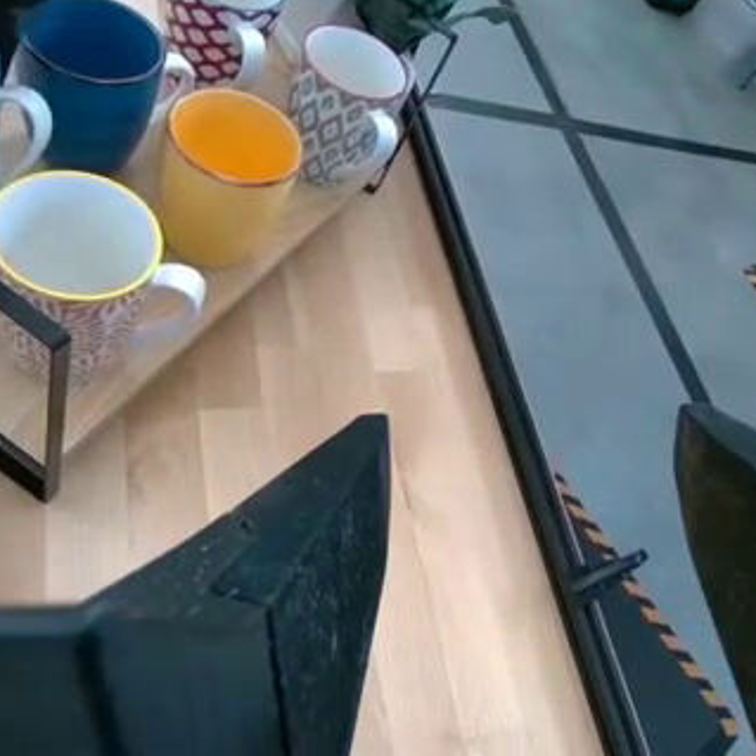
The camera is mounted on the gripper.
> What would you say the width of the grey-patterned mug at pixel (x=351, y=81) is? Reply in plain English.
The grey-patterned mug at pixel (x=351, y=81) has a width of 7.5 centimeters.
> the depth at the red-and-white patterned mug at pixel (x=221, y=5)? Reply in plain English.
Measured from the camera, the red-and-white patterned mug at pixel (x=221, y=5) is 54.3 centimeters away.
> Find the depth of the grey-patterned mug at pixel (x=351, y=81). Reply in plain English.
The z-distance from the camera to the grey-patterned mug at pixel (x=351, y=81) is 55.6 centimeters.
